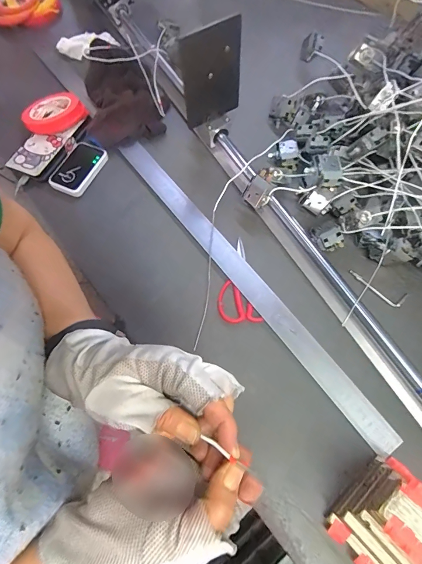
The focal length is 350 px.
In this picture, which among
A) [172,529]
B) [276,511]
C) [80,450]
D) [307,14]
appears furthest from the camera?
[307,14]

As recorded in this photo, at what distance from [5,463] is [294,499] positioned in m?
0.345

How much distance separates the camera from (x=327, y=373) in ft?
1.562

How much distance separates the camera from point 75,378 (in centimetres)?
24.6

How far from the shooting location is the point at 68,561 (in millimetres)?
205

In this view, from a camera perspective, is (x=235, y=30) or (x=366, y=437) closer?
(x=366, y=437)

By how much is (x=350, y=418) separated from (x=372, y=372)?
68mm

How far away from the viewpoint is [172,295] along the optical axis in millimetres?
538

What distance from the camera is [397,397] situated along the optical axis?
0.460 metres

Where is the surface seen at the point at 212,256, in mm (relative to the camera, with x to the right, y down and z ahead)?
(2, -40, 552)

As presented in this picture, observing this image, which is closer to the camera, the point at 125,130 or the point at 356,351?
the point at 356,351

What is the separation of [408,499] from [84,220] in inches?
22.76

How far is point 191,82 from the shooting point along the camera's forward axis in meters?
0.543

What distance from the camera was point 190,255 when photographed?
562 millimetres

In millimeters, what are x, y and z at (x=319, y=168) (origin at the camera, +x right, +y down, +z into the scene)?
(159, -167, 520)

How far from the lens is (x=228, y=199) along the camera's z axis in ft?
1.972

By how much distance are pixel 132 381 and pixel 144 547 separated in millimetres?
93

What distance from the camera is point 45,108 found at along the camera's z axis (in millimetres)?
696

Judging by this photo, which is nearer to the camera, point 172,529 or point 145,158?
point 172,529

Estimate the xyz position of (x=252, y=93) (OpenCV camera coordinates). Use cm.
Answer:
(8.9, -40.8, 76.5)

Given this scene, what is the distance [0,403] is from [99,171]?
504 millimetres

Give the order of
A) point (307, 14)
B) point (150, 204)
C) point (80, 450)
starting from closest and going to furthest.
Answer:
point (80, 450) → point (150, 204) → point (307, 14)

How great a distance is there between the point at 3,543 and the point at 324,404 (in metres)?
0.380
